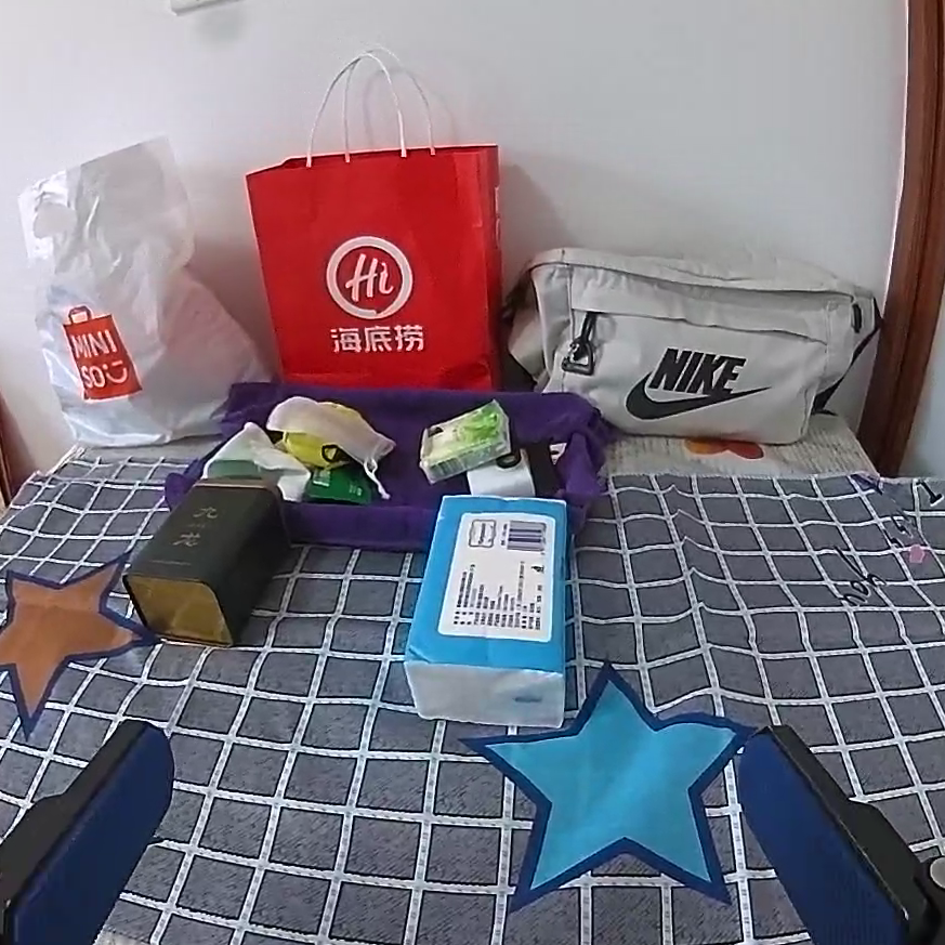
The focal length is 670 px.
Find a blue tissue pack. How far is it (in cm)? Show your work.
Pixel: (483, 656)
Edge pixels: (415, 607), (566, 614)
Size in pixels = √((566 − 415)² + (614 − 607)²) = 151 px
Real size ≈ 8.8 cm
Distance from the camera = focal length × real size ÷ size in pixels = 670 × 8.8 ÷ 151 = 39.0 cm
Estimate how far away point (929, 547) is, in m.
0.49
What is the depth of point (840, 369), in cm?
60.5
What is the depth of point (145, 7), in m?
0.52
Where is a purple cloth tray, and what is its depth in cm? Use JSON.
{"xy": [398, 524], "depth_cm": 50.3}
